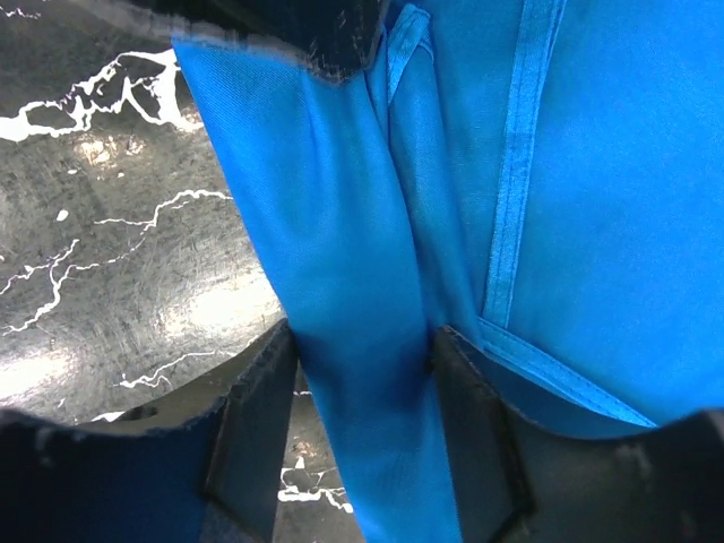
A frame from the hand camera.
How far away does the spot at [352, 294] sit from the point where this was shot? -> Roughly 0.133 meters from the viewpoint.
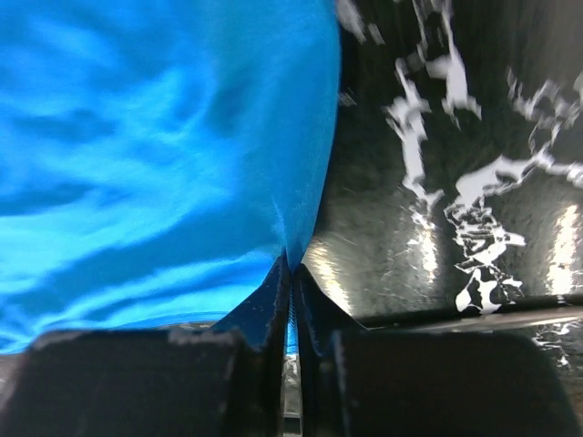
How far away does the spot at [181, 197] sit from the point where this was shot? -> Roughly 0.158 meters from the viewpoint.
